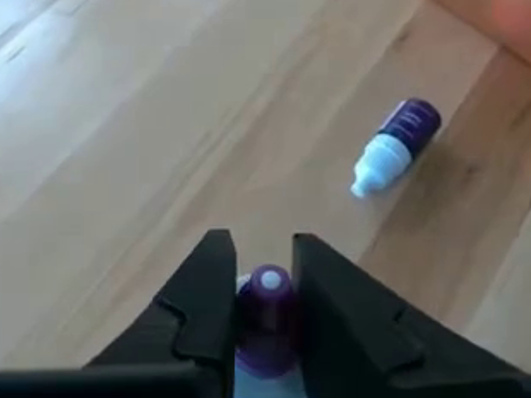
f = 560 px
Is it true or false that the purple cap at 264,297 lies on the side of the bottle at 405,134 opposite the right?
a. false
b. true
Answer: b. true
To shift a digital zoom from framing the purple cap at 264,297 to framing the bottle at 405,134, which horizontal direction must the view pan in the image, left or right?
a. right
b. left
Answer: a. right
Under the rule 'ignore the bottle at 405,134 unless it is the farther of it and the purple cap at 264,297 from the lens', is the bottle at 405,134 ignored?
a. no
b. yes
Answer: a. no
